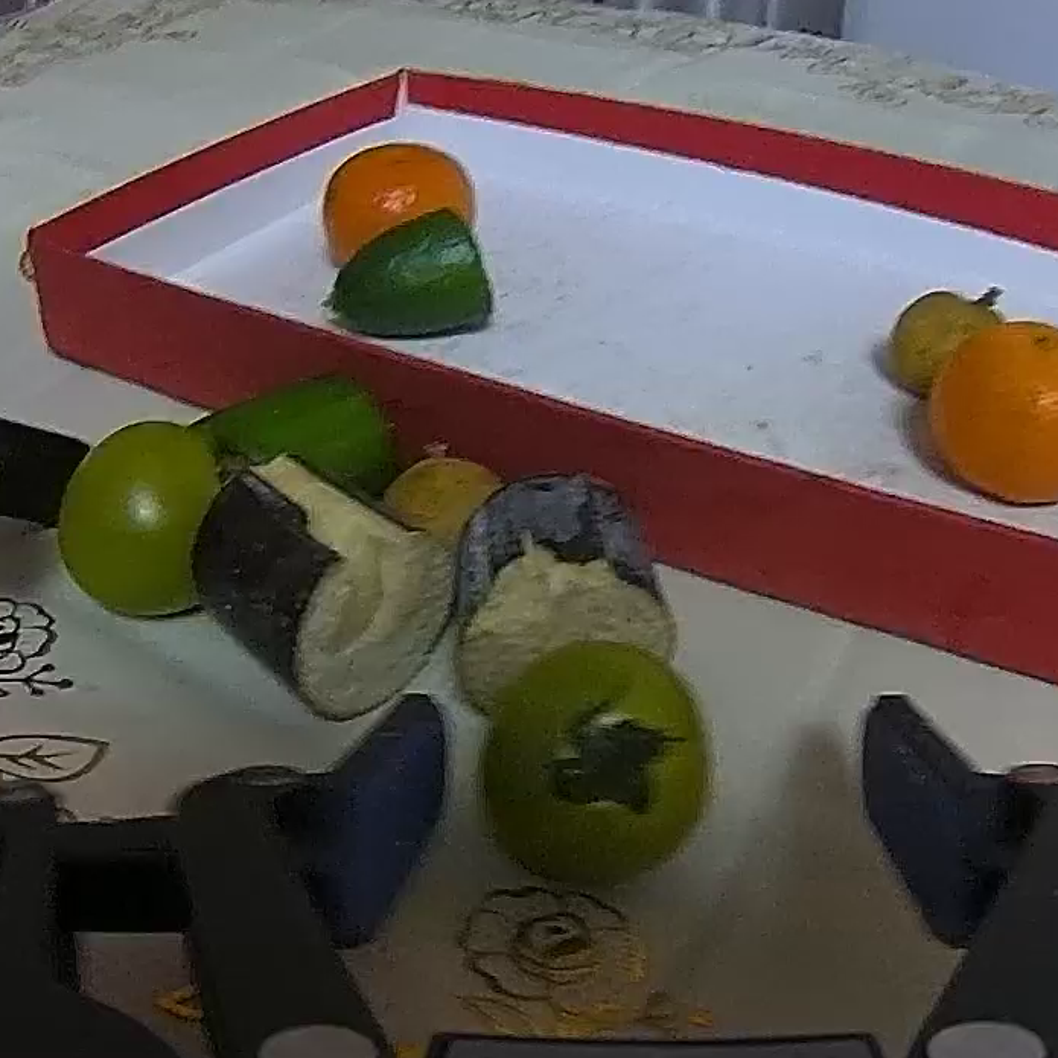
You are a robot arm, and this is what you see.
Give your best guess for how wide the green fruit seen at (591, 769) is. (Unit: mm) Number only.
31
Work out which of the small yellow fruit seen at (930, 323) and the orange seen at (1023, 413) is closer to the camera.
orange
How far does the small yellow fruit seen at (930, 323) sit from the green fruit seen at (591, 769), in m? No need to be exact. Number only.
0.17
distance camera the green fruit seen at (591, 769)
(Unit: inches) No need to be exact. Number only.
6
